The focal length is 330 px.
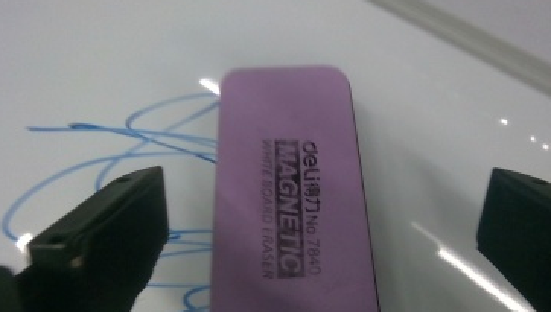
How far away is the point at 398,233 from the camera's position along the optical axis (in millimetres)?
134

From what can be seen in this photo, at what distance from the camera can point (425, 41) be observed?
0.171 metres

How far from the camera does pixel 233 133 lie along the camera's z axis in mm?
117

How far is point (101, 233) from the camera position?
6.3 centimetres

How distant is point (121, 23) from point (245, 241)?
0.145 m

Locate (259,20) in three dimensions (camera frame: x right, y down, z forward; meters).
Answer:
(-0.008, -0.073, 0.179)

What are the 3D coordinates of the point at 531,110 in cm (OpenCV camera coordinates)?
(12.4, -2.2, 15.4)

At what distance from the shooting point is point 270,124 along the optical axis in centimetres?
11.8

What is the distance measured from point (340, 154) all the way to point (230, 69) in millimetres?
83

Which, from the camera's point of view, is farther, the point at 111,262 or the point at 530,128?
the point at 530,128

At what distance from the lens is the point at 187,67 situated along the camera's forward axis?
16.8 centimetres

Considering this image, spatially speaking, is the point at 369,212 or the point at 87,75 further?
the point at 87,75

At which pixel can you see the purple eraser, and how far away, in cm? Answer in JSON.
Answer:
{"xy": [289, 209], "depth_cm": 10.5}

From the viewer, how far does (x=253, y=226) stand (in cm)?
10.3

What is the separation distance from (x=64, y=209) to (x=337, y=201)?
0.374ft

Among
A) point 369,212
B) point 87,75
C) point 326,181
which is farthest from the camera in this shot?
point 87,75

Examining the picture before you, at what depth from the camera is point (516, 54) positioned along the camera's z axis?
0.168 m

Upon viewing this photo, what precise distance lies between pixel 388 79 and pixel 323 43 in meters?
0.039
